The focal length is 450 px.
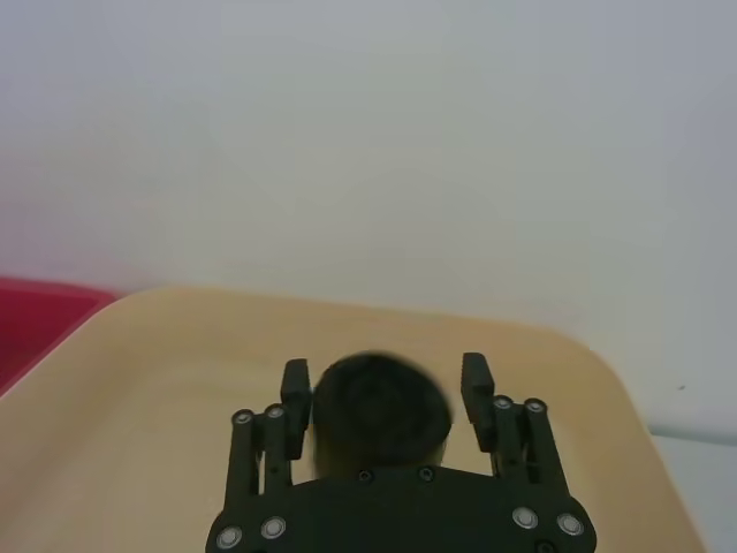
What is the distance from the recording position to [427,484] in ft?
0.363

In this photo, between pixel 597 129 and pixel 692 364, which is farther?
pixel 692 364

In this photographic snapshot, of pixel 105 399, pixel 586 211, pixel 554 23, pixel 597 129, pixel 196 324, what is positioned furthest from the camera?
pixel 196 324

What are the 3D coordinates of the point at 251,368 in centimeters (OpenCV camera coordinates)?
(-9.5, 7.3, 36.1)

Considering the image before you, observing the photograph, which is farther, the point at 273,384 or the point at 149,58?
the point at 273,384

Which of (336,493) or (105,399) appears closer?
(336,493)

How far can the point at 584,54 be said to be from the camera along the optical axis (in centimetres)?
23.5

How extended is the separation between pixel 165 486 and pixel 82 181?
0.218 meters

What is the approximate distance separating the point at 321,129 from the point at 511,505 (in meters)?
0.236

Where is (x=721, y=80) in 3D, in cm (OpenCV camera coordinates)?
(17.9, -10.0, 22.9)

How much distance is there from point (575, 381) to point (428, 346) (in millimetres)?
110

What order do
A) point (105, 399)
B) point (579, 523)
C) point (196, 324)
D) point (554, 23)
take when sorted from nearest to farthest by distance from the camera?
point (579, 523) < point (554, 23) < point (105, 399) < point (196, 324)

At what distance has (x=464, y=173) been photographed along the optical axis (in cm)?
28.4

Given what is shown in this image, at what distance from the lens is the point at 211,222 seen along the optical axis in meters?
0.326

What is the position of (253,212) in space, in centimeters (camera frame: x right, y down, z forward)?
(-8.2, -4.5, 31.7)

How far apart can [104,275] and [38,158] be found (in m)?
0.096

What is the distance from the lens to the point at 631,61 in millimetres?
232

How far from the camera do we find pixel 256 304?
338mm

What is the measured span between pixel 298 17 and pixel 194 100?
8.4cm

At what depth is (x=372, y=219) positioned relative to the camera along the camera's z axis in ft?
1.016

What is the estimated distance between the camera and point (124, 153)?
30.6 centimetres

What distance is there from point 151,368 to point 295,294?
0.419 ft

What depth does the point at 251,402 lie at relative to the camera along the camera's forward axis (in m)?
0.340
